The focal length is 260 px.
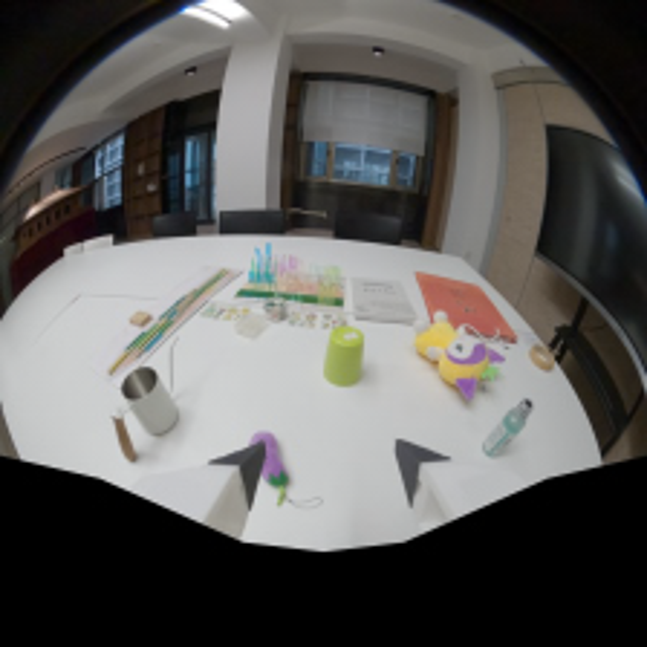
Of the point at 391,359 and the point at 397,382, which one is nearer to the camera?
the point at 397,382

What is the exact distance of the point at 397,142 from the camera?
3.55 meters

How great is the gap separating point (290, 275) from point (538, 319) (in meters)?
2.11

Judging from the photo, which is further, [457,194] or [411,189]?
[411,189]

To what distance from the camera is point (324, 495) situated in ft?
0.90

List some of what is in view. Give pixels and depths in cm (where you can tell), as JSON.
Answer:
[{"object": "clear plastic bottle", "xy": [506, 428]}, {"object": "long striped strip", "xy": [168, 322], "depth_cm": 56.2}, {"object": "small purple toy", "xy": [270, 460]}, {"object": "short brown stick", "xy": [125, 437], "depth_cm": 24.2}, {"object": "printed paper sheet", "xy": [382, 298], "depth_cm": 72.1}, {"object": "white tabletop", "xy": [391, 420], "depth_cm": 38.5}]

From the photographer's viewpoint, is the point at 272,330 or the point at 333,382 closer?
the point at 333,382

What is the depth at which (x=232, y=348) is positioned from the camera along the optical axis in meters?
0.51

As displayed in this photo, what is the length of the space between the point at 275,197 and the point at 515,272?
9.275 ft

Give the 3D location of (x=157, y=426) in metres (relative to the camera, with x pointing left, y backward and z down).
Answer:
(0.254, -0.301, 0.154)

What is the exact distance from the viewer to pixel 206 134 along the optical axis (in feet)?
11.84

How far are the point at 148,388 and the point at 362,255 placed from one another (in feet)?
3.18

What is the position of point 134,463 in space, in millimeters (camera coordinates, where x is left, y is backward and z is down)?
(290, -255, 213)

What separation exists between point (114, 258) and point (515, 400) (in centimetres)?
185.1

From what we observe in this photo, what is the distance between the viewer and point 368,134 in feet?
11.55

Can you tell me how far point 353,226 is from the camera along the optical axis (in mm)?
1629

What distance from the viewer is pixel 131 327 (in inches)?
20.86

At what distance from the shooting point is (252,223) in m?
1.51
